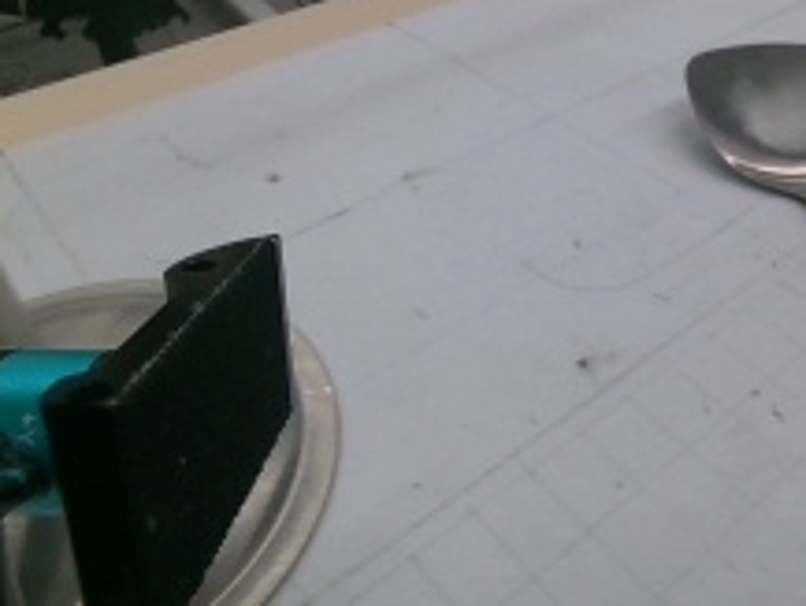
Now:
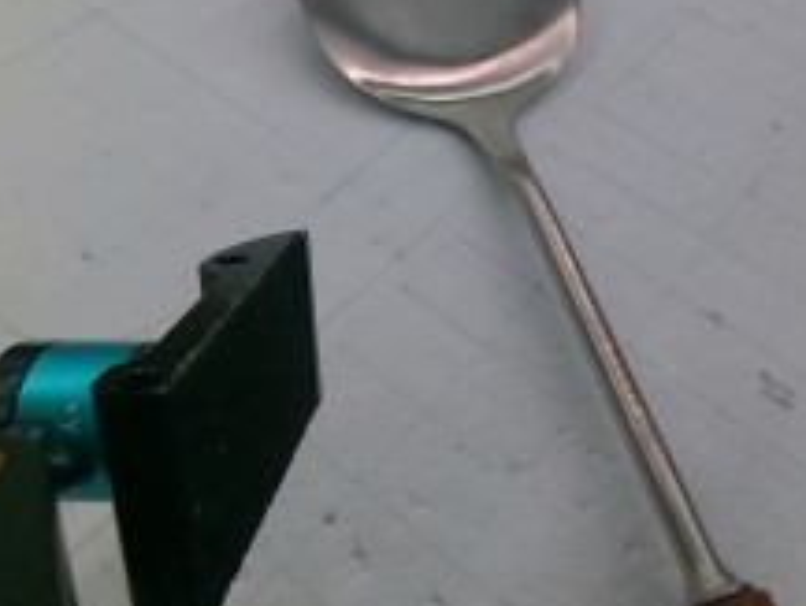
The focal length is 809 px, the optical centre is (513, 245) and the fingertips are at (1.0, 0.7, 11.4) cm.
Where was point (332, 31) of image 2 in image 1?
[716, 132]
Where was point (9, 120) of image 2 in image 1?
[514, 169]
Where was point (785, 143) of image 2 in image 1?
out of view
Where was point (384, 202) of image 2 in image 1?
[758, 236]
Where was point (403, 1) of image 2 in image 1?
[761, 118]
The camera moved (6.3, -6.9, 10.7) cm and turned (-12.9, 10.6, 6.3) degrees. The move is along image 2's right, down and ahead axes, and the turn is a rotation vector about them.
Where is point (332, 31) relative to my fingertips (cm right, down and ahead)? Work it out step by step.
In image 1: (716, 132)
Lens distortion: small
With the camera's turn undone = (716, 132) rotated by (12.9, -10.6, -6.3) degrees = (545, -72)
Parallax in x = 545 - 332 = 213 px
Pixels from centre = 545 - 513 = 32 px
Depth = (focal length * move right - pixels from centre * move ahead) / parallax = (809 * 6.3 - 32 * 10.7) / 213 = (5096.7 - 342.4) / 213 = 4754.3 / 213 = 22.3 cm
Right of the camera = (x - centre x) * depth / focal length = (332 - 513) * 22.3 / 809 = -5.0 cm
Down from the camera = (y - centre y) * depth / focal length = (31 - 245) * 22.3 / 809 = -5.9 cm
Offset = (right, down, depth) - fingertips = (-5.0, -5.9, 22.3) - (1.0, 0.7, 11.4) = (-6.0, -6.6, 10.9) cm
Would closing now pinch that exact spot? no
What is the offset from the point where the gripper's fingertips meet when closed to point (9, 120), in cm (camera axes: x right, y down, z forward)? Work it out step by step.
In image 1: (514, 169)
Lens distortion: small
With the camera's turn undone = (514, 169) rotated by (12.9, -10.6, -6.3) degrees = (339, -16)
Parallax in x = 339 - 9 = 330 px
Pixels from centre = 339 - 513 = -174 px
Depth = (focal length * move right - pixels from centre * move ahead) / parallax = (809 * 6.3 - (-174) * 10.7) / 330 = (5096.7 - (-1861.8)) / 330 = 6958.5 / 330 = 21.1 cm
Right of the camera ≈ -13.3 cm
Down from the camera ≈ -3.3 cm
Offset = (right, down, depth) - fingertips = (-13.3, -3.3, 21.1) - (1.0, 0.7, 11.4) = (-14.3, -4.0, 9.7) cm
Would closing now pinch that exact spot? no
